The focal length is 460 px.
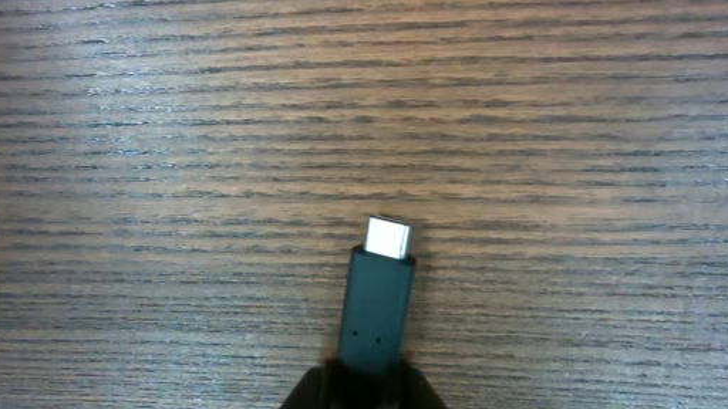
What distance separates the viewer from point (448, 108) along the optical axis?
0.084 metres

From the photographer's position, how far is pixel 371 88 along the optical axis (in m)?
0.084

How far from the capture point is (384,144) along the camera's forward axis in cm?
8.6

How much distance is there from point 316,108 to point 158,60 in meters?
0.030

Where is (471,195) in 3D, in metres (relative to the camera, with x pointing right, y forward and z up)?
(0.020, 0.086, 0.002)

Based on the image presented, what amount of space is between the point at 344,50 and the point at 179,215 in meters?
0.045

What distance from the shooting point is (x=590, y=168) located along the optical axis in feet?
0.275

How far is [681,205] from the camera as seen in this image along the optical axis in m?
0.084

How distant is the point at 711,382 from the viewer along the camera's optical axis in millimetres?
90

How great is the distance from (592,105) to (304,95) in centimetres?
5.1

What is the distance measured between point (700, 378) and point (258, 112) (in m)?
0.102

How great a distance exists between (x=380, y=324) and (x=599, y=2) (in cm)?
6.9

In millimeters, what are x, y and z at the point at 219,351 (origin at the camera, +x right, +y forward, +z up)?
(-31, 97, -31)

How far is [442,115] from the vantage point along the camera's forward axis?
0.275ft

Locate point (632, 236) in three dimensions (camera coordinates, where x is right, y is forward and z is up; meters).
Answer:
(0.050, 0.086, -0.006)

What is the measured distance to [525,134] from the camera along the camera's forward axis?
3.29 inches

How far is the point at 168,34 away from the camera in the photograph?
0.276 ft

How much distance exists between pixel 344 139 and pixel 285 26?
0.022 m
